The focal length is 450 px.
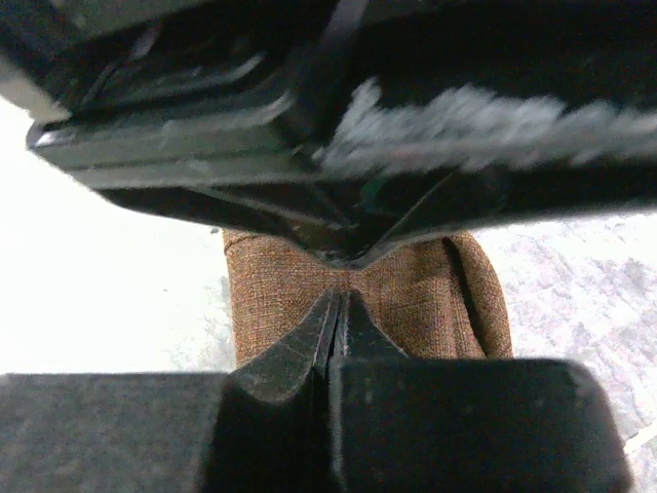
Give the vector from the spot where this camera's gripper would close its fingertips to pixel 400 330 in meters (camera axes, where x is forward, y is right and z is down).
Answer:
(-0.003, 0.019, 0.010)

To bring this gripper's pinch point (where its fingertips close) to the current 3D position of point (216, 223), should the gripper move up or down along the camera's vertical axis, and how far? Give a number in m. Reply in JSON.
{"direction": "up", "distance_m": 0.023}

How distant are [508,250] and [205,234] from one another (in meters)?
0.123

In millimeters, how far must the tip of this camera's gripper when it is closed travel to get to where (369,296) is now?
10

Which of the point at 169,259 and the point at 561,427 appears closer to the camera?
the point at 561,427

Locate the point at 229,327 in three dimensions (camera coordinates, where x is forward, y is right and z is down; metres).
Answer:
(0.162, -0.035, 0.029)

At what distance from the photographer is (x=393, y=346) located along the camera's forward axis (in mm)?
93

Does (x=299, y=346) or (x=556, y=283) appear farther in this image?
(x=556, y=283)

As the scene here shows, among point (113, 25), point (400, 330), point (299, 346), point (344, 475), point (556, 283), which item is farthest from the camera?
point (556, 283)

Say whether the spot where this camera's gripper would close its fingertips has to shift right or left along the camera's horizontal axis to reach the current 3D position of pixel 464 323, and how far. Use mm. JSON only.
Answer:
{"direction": "right", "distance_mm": 42}

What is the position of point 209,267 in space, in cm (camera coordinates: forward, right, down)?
(17.3, -4.5, 0.8)

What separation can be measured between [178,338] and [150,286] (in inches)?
0.94

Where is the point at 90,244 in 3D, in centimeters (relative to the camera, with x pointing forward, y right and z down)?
(17.7, -9.1, -0.1)

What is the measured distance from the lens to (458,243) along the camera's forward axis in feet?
0.524

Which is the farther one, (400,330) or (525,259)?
(525,259)

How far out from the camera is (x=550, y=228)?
184mm

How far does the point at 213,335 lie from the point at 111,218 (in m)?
0.067

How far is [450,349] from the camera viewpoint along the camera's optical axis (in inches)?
5.56

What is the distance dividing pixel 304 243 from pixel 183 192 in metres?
0.035

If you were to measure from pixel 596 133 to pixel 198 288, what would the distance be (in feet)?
0.507

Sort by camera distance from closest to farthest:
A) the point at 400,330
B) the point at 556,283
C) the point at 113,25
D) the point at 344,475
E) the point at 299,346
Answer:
the point at 344,475 < the point at 113,25 < the point at 299,346 < the point at 400,330 < the point at 556,283

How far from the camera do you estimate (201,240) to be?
17.9cm

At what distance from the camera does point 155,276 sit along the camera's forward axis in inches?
6.72

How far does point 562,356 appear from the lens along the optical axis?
0.157 meters

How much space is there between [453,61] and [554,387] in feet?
0.102

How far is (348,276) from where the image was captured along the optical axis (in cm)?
15.5

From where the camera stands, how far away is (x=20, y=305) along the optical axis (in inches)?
6.48
